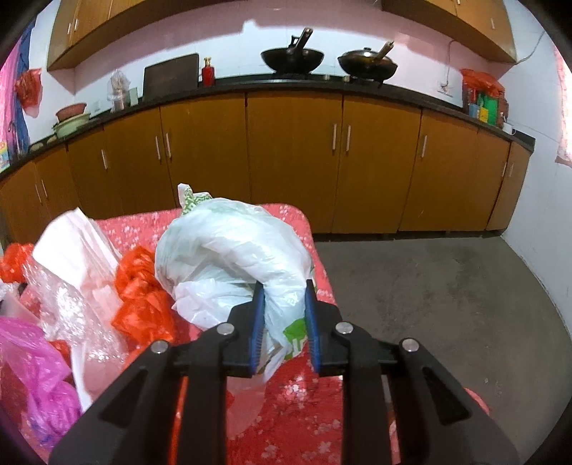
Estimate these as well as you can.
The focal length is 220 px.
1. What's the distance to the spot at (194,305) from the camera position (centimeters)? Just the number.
11.6
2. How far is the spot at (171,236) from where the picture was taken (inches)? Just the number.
4.9
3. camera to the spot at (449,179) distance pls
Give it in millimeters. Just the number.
897
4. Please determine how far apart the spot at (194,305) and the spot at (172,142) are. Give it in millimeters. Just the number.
931
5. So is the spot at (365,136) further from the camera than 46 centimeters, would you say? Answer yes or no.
yes
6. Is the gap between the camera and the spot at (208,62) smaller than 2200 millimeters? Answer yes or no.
yes
